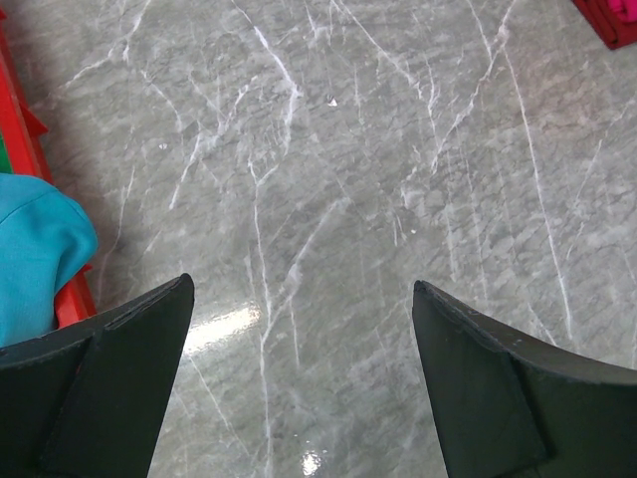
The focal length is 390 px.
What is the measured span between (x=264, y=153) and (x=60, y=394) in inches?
13.07

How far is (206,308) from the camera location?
0.338 metres

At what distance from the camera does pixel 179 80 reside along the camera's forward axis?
401mm

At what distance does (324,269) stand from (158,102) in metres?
0.239

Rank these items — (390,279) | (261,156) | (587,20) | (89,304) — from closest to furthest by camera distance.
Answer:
(89,304) → (390,279) → (261,156) → (587,20)

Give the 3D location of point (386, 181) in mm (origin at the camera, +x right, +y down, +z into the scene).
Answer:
(69, -59, 386)

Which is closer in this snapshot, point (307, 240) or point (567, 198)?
point (307, 240)

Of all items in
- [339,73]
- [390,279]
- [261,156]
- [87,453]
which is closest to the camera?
[87,453]

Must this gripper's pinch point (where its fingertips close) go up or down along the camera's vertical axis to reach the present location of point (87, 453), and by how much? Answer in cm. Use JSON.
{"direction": "down", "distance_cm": 2.8}

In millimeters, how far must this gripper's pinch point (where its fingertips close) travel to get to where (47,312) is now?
194

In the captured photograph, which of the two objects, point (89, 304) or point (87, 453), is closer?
point (87, 453)

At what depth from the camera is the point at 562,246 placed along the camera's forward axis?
0.382 metres

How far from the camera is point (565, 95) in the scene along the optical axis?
0.436m

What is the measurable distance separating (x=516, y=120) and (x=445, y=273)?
196 millimetres

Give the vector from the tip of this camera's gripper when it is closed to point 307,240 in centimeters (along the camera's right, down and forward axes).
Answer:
(-0.3, -1.9, 21.3)

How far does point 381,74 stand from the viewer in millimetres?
424

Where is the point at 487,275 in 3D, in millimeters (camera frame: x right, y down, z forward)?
(161, 32, 367)

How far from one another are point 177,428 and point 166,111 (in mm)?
295

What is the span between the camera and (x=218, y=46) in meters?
0.417

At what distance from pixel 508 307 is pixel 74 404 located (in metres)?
0.362

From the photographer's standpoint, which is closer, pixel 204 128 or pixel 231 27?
pixel 204 128

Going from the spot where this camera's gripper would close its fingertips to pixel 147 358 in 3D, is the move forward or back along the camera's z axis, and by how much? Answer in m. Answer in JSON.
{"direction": "back", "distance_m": 0.039}

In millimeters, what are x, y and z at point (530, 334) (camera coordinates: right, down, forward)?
(196, 85, 354)

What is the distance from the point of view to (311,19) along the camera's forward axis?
437 millimetres

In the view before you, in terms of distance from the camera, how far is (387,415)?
32.5 cm

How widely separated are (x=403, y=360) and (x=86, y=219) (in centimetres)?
27.5

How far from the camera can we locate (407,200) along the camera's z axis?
382mm
